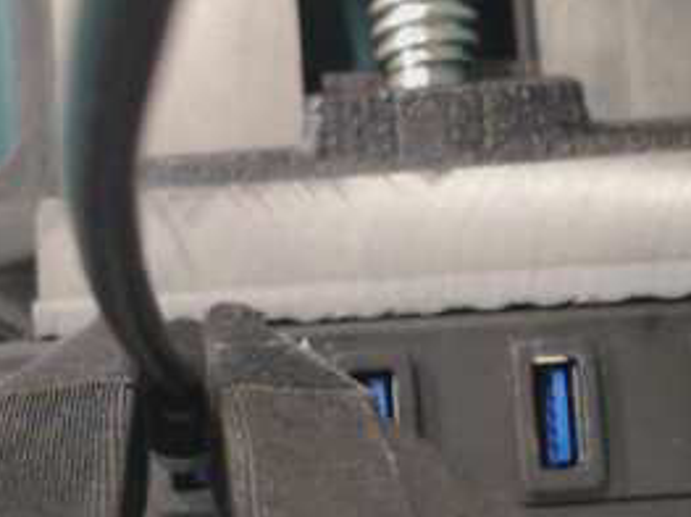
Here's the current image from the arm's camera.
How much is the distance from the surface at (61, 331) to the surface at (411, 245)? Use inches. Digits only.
1.6
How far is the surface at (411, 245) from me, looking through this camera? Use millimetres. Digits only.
199
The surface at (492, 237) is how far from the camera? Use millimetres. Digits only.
200
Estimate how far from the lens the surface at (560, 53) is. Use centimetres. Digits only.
23.0
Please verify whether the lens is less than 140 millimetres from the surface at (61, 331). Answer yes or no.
no
